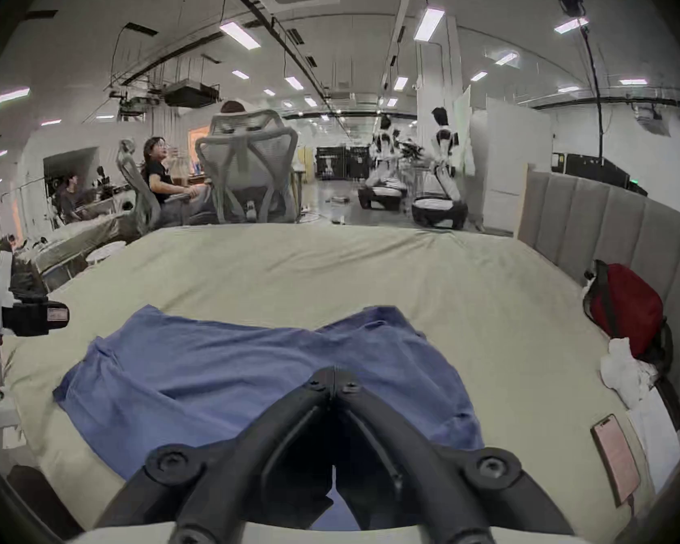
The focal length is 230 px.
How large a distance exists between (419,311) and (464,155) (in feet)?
10.901

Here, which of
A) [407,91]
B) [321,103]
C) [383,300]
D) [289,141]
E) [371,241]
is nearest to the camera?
[383,300]

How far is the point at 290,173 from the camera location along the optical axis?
1.128 meters

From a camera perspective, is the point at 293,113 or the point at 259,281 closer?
the point at 259,281

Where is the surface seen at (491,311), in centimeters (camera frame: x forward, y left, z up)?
(43.1, -33.2, -8.7)

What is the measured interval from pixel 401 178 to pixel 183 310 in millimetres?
4092

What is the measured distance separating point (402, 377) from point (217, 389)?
25.3 cm

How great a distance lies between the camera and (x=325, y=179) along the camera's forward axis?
6.252 m

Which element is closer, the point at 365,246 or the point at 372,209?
the point at 365,246

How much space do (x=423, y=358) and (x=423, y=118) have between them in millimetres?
5928

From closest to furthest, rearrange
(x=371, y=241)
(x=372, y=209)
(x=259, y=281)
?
(x=259, y=281) → (x=371, y=241) → (x=372, y=209)

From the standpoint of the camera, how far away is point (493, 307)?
0.444 meters

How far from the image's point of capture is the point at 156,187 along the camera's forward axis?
120.4cm

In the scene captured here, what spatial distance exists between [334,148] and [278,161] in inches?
235.85

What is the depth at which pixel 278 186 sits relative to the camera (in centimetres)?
114.2

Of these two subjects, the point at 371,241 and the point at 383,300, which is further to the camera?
the point at 371,241

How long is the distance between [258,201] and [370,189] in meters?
2.670

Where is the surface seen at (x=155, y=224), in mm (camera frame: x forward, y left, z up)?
(1262, 1298, 332)

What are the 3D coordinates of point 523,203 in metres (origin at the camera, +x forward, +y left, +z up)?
(0.826, -0.858, 0.317)

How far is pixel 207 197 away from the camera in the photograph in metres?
1.503

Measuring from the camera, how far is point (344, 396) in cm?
8.3

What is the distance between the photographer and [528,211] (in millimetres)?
790

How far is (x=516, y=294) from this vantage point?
48.1 centimetres
